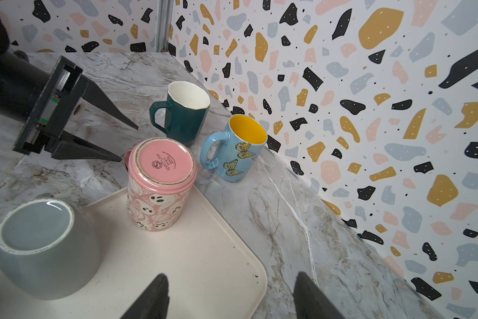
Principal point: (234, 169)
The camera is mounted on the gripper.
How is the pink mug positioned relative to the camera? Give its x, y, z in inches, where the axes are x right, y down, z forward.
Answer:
(-3.6, -0.4, 9.9)
